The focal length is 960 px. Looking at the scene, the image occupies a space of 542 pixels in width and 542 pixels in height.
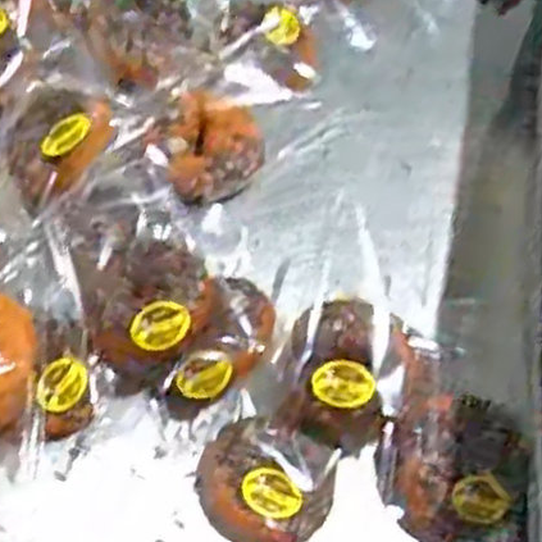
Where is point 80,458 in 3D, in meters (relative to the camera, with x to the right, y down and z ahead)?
(-0.136, 0.133, 0.666)

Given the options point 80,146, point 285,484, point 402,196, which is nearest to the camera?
point 285,484

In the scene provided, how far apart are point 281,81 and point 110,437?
0.364 m

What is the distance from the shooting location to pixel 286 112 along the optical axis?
84.8cm

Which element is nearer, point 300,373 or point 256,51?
point 300,373

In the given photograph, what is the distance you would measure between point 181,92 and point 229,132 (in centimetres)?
5.3

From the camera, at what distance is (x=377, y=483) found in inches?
26.58

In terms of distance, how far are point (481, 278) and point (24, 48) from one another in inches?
17.09

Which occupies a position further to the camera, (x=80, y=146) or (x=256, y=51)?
(x=256, y=51)

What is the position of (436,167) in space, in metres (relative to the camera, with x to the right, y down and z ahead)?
(0.139, -0.087, 0.856)

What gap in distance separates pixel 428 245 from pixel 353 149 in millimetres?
109

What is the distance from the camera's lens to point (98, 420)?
673 mm

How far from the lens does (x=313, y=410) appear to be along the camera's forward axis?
0.664 metres

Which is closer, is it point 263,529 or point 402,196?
point 263,529

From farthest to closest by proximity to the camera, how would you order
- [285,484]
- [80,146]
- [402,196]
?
[402,196] → [80,146] → [285,484]

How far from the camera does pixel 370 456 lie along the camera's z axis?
680 mm

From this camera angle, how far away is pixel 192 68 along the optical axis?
84.3cm

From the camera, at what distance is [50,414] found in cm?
66.1

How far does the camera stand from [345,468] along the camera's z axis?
0.676 meters

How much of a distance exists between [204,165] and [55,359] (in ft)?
0.709

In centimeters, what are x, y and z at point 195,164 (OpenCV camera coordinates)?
(-6.2, -8.6, 79.2)

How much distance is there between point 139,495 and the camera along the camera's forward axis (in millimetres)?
662

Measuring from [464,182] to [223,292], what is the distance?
27.4 cm
